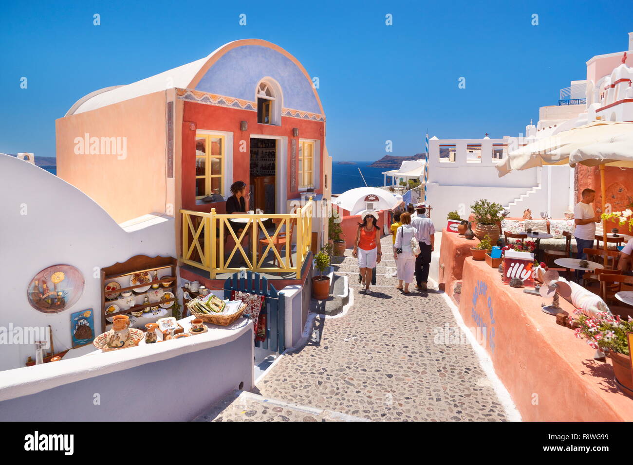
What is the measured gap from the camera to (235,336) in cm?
491

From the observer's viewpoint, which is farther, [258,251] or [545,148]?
[258,251]

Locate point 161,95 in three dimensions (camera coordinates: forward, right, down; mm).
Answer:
(7652, -2973, -2627)

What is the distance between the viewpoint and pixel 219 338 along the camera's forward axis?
461 cm

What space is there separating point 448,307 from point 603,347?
18.5 ft

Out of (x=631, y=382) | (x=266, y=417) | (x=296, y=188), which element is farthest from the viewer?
(x=296, y=188)

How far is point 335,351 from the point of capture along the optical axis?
21.2 feet

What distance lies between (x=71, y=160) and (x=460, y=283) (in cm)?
1070

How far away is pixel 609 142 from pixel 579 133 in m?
1.26

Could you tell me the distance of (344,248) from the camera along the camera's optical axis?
49.9 feet

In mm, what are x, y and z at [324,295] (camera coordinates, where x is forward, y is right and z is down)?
(9125, 173, 1452)

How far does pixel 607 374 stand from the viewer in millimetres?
3049

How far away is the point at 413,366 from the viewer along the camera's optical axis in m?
5.91

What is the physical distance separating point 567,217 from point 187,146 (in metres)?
12.6

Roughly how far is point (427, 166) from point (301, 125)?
33.0 feet

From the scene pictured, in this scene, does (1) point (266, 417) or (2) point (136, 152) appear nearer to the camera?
(1) point (266, 417)

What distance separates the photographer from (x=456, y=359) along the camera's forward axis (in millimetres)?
6094

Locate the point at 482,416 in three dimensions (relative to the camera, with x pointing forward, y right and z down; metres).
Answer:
(4.52, 1.88, 2.08)

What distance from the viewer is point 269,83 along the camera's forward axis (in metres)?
9.74

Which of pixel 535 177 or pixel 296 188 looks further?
pixel 535 177

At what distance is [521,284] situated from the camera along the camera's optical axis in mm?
5406

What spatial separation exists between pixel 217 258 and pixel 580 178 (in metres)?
11.7

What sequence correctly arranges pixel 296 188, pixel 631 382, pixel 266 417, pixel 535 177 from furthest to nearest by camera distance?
pixel 535 177
pixel 296 188
pixel 266 417
pixel 631 382
